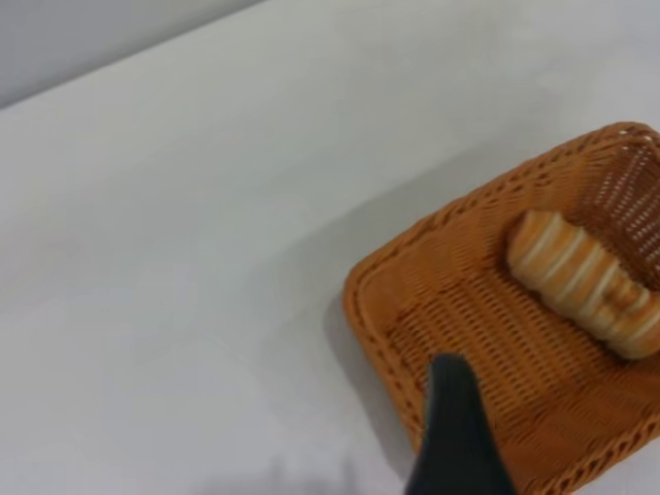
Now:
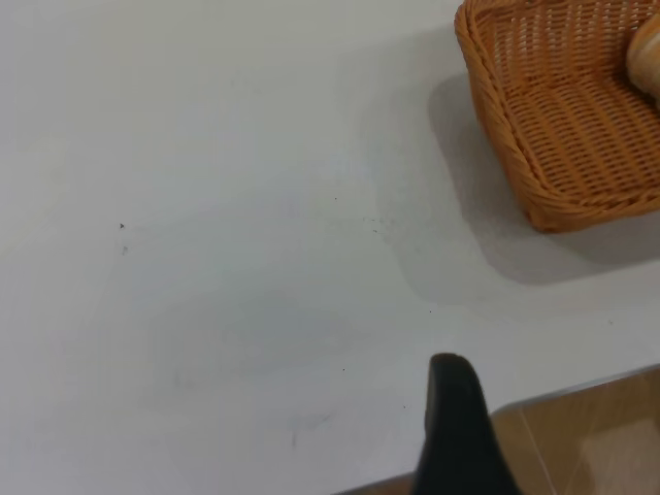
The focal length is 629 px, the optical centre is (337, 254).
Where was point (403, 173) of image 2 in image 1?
[315, 421]
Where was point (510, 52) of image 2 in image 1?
[398, 284]
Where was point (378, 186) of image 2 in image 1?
[293, 442]
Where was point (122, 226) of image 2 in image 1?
out of view
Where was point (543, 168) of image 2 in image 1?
hidden
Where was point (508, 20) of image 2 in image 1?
[393, 268]
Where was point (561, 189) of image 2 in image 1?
hidden
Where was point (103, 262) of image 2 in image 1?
out of view
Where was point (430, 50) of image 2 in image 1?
[315, 258]
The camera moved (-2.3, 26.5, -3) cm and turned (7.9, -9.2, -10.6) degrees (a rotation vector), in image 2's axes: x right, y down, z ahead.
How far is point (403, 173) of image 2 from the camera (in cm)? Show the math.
Same point in image 1: (315, 421)
Lens distortion: small
With the camera's turn undone = (315, 421) rotated by (-7.9, 9.2, 10.6) degrees = (377, 521)
Parallax in y = 521 − 173 = 348 px
Pixels from centre = 521 − 254 = 267 px
Depth = (focal length × move down − pixels from centre × move ahead) ÷ parallax = (629 × 26.5 − 267 × (-3)) ÷ 348 = (16668.5 − (-801)) ÷ 348 = 17469.5 ÷ 348 = 50.2 cm
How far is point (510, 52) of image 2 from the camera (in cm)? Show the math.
Same point in image 1: (398, 284)
Lens distortion: small
With the camera's turn undone = (398, 284) rotated by (-7.9, 9.2, 10.6) degrees = (489, 395)
Parallax in y = 395 − 52 = 343 px
Pixels from centre = 395 − 254 = 141 px
Depth = (focal length × move down − pixels from centre × move ahead) ÷ parallax = (629 × 26.5 − 141 × (-3)) ÷ 343 = (16668.5 − (-423)) ÷ 343 = 17091.5 ÷ 343 = 49.8 cm
